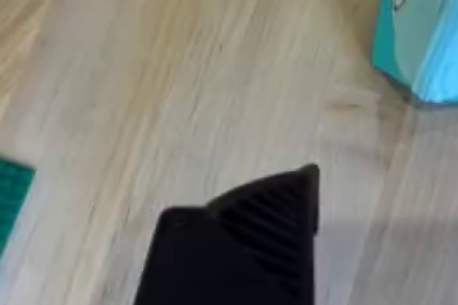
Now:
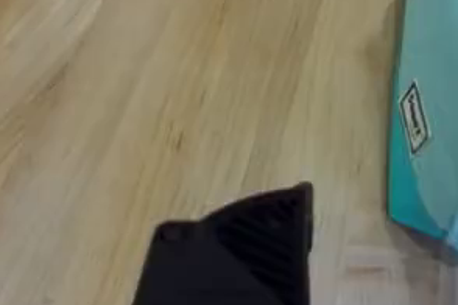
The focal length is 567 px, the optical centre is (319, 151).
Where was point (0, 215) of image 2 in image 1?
[53, 29]
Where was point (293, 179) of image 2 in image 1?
[294, 19]
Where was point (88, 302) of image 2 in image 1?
[124, 107]
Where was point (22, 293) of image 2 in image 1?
[74, 95]
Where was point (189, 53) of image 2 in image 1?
out of view
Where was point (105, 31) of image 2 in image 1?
out of view
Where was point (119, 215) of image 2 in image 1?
[147, 38]
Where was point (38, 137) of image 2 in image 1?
out of view
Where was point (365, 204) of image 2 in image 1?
[353, 48]
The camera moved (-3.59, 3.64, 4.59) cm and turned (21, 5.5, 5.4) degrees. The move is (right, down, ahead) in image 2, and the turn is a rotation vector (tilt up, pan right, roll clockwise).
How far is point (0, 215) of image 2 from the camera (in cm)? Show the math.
Match in image 1: (53, 29)
Lens distortion: small
With the camera's turn undone = (53, 29) rotated by (-21, -5.5, -5.4) degrees = (-17, 268)
Shift in y = 268 - 215 = 53 px
Pixels from centre = 268 - 151 = 117 px
Depth = (focal length · move down - pixels from centre · move ahead) / shift = (567 · 3.64 - 117 · 4.59) / 53 = (2063.88 - 537.03) / 53 = 1526.85 / 53 = 28.8 cm
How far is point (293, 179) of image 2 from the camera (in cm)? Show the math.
Match in image 1: (294, 19)
Lens distortion: small
With the camera's turn undone = (294, 19) rotated by (-21, -5.5, -5.4) degrees = (237, 235)
Shift in x = 237 - 293 = -56 px
Pixels from centre = 237 - 319 = -82 px
Depth = (focal length · move right - pixels from centre · move ahead) / shift = (567 · (-3.59) - (-82) · 4.59) / (-56) = (-2035.53 - (-376.38)) / (-56) = -1659.15 / (-56) = 29.6 cm
